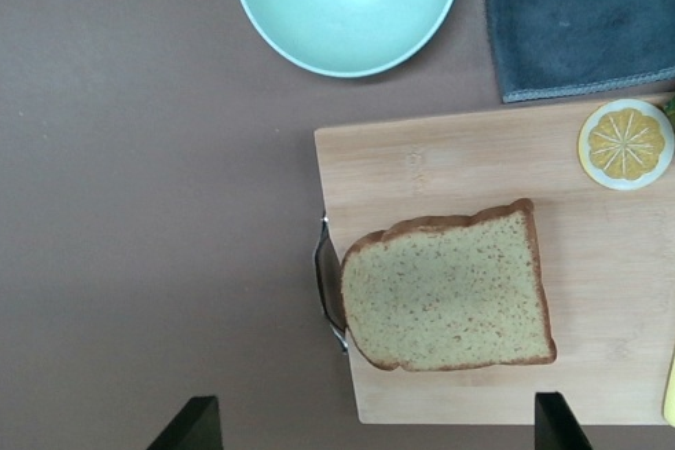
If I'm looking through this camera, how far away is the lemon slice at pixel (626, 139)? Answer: The camera sees the lemon slice at pixel (626, 139) at a depth of 334 millimeters.
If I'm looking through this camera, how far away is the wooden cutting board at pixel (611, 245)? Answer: The camera sees the wooden cutting board at pixel (611, 245) at a depth of 358 millimeters.
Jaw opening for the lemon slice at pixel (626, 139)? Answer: The lemon slice at pixel (626, 139) is approximately 58 millimeters in width.
